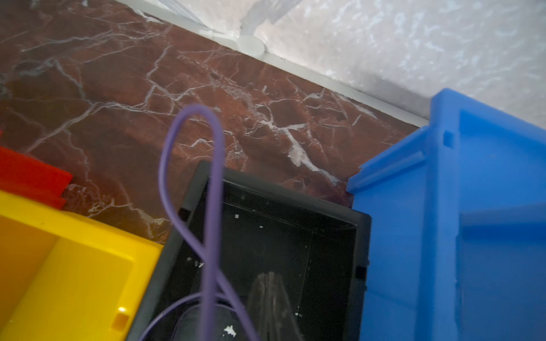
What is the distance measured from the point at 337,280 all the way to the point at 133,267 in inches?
4.91

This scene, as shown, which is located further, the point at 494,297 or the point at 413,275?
the point at 494,297

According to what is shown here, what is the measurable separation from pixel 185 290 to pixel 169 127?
153 mm

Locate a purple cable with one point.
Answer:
(212, 206)

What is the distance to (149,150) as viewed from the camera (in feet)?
0.665

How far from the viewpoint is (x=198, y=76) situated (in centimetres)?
23.7

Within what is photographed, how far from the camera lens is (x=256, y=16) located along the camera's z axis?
0.252m

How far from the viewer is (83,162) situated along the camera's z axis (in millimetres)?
191

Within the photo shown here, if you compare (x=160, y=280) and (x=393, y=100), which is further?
(x=393, y=100)

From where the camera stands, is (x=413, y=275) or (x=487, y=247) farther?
(x=487, y=247)

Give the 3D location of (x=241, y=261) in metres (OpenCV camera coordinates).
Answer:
(-0.024, 0.078, 0.180)

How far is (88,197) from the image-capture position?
7.17 inches

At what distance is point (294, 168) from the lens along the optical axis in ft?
0.714

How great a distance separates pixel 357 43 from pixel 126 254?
0.985 feet

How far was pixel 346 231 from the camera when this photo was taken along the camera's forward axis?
137mm

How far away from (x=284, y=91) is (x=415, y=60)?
161mm

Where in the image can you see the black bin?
(280, 193)

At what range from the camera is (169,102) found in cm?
22.2

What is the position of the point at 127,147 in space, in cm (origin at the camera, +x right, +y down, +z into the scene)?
(-14.6, -2.4, 20.1)
